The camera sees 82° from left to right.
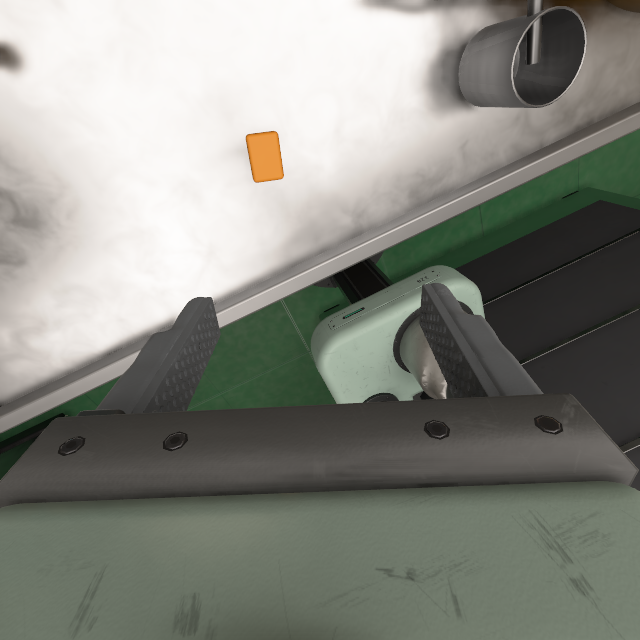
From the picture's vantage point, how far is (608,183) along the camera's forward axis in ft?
5.789

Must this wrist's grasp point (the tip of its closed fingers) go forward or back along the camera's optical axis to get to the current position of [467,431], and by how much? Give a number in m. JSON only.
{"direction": "back", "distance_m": 0.095}

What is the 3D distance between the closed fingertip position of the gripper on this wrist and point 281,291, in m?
0.503

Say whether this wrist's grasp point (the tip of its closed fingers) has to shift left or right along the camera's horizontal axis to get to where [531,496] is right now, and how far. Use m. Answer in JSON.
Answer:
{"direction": "right", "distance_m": 0.033}

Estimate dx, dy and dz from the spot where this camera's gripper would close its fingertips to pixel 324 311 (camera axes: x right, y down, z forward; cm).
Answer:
(2.3, -3.6, 158.6)

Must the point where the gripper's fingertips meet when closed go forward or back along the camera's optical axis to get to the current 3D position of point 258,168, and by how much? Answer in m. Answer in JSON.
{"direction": "forward", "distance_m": 0.406}

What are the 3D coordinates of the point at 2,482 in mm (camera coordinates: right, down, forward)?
(-57, 29, 65)

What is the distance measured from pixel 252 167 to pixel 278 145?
0.170ft

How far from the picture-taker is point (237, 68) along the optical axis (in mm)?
515

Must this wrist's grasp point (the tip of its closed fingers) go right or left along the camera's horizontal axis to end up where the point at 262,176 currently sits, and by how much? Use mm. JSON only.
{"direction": "left", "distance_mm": 90}

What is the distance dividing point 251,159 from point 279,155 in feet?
0.143

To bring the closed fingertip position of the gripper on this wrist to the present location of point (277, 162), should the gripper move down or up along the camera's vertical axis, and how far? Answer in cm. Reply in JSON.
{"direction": "up", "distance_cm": 24.2}

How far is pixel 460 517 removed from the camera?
54 millimetres

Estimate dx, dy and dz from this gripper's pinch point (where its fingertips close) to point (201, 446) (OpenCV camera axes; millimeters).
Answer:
(-21, 29, -94)

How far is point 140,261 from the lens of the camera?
61.6 cm

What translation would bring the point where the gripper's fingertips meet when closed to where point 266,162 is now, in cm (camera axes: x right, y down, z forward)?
(-8.2, -24.0, 40.4)

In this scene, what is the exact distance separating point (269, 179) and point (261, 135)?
0.208ft

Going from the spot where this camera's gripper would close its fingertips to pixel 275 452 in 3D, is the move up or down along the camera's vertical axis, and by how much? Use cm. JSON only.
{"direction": "down", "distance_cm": 2.9}

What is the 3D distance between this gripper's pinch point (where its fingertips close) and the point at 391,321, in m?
0.487

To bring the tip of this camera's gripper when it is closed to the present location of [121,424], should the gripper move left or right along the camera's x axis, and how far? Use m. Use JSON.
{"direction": "left", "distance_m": 0.040}
